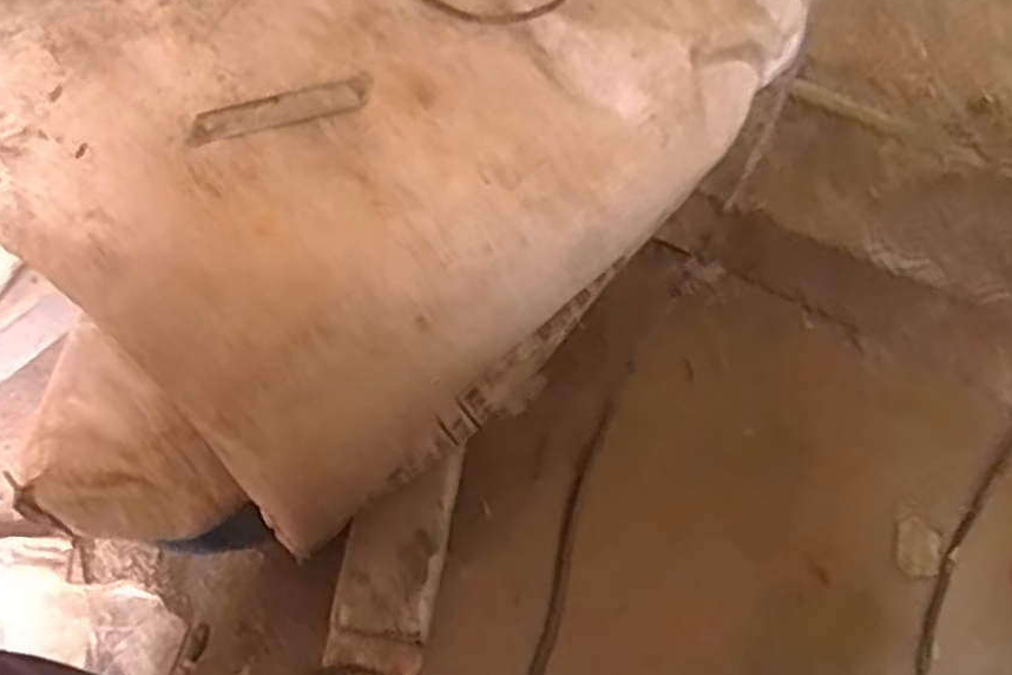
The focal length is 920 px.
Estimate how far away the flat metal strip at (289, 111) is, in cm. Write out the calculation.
Opposite edges: (188, 132), (370, 91)
Physical span ≈ 9.7 cm
Span in the image = √((370 − 188)² + (132 − 91)²) = 187 px
Distance = focal length × physical span ÷ span in the image = 920 × 9.7 ÷ 187 = 47.7 cm
